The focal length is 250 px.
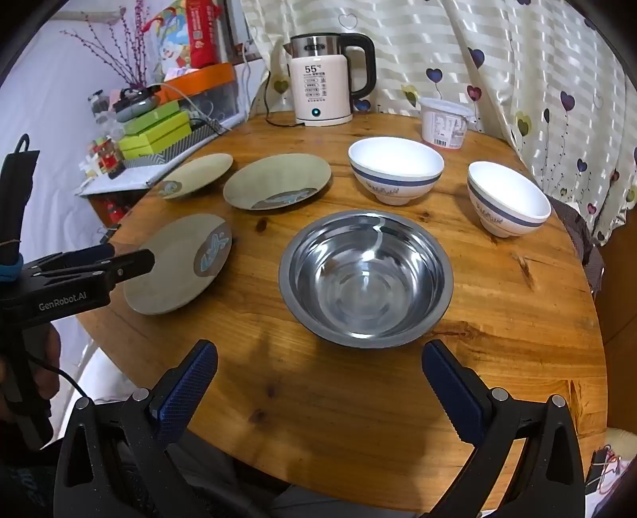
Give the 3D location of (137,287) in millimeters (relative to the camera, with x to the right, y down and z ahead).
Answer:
(-207, 19, 225)

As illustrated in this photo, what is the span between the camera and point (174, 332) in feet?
0.647

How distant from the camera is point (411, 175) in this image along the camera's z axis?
0.214m

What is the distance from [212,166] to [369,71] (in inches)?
16.18

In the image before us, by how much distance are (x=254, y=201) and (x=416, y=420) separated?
28.5cm

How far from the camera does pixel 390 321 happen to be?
0.603 feet

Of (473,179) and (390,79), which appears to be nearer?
(473,179)

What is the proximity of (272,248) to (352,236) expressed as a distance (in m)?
0.087

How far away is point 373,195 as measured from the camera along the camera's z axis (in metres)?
0.297

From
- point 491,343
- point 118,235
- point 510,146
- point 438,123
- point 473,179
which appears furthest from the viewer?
point 510,146

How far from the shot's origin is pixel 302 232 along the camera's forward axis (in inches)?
8.01

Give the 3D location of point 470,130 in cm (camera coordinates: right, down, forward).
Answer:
(41.9, -38.3, 49.4)

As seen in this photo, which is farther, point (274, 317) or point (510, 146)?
point (510, 146)

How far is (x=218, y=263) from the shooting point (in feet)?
0.756

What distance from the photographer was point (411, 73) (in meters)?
0.481

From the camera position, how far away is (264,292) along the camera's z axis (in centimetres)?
21.7

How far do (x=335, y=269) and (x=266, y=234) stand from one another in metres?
0.098
